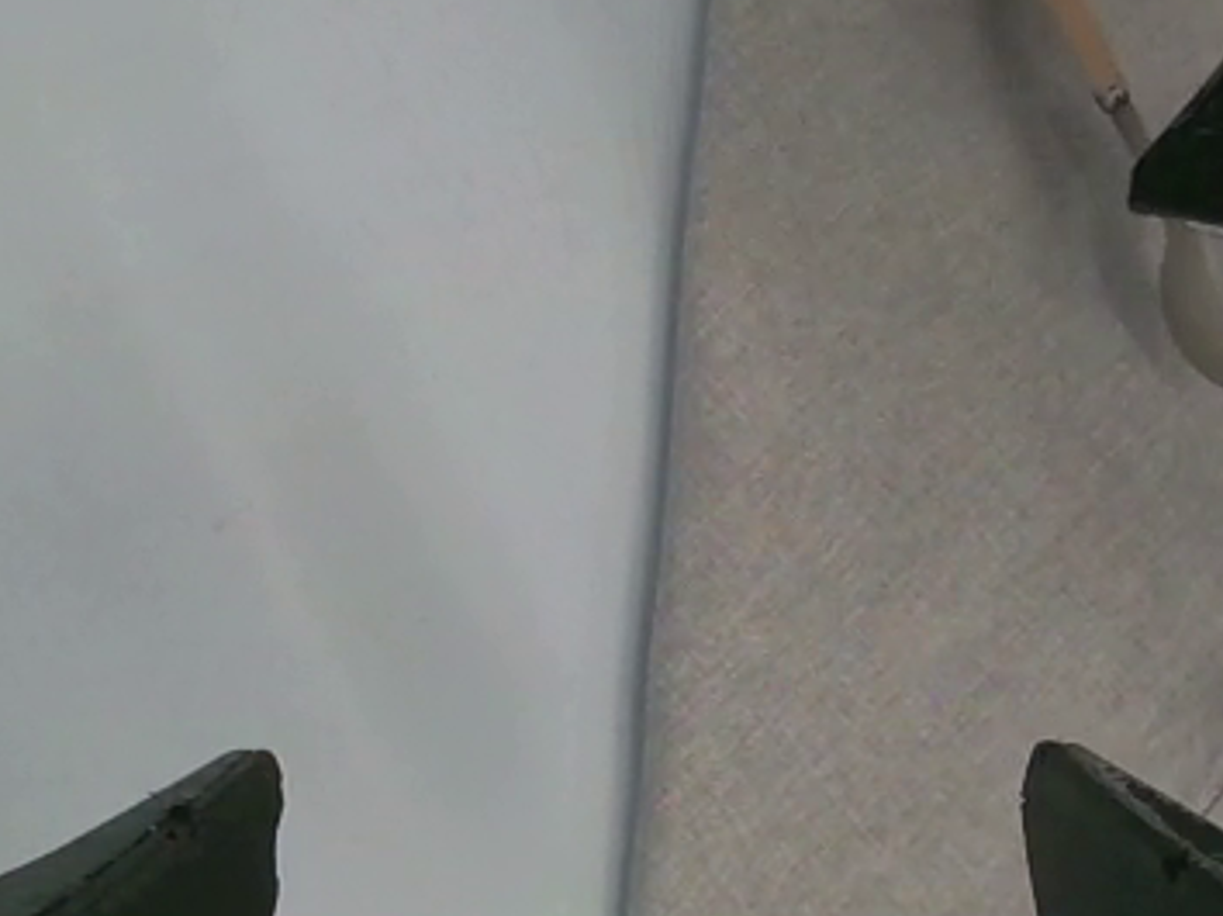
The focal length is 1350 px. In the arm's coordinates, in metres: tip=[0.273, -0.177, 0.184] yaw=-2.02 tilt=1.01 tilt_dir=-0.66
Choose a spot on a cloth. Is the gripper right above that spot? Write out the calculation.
Cloth: at (965, 537)
Going straight down, the gripper lands at: (421, 753)
Error right in the image ≈ 0.141 m
Error up in the image ≈ 0.055 m
Image right, in the arm's axes = (cos(yaw), sin(yaw)) = (cos(-2.02), sin(-2.02)) = (-0.434, -0.901)
Image up, in the arm's axes = (-sin(yaw), cos(yaw)) = (0.901, -0.434)
Move = error right · image right + error up · image up = 0.141 · (-0.434, -0.901) + 0.055 · (0.901, -0.434) = (-0.012, -0.151) m
New position = tip + move = (0.273, -0.177) + (-0.012, -0.151) = (0.261, -0.328) m
Distance to move = √((-0.012)² + (-0.151)²) = 0.151 m
Lined up (within 0.02 m)? 0.151 ≥ 0.02, so no
